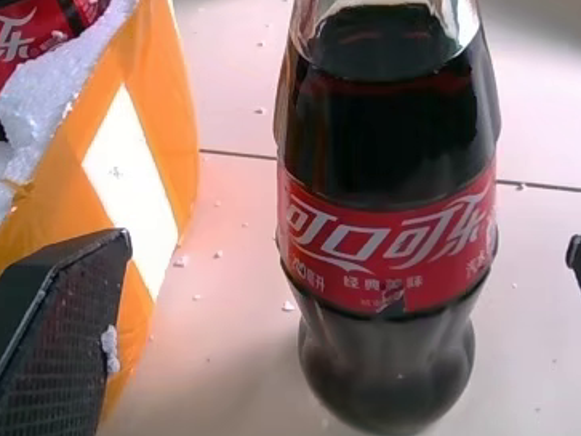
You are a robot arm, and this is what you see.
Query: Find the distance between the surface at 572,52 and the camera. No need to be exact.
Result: 32 cm
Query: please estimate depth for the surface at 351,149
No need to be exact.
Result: 12 cm
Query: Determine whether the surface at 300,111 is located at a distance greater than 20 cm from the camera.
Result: no
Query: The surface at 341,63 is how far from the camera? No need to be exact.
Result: 12 cm
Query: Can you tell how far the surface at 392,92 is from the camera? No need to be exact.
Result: 12 cm
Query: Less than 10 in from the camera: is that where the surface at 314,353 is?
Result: yes
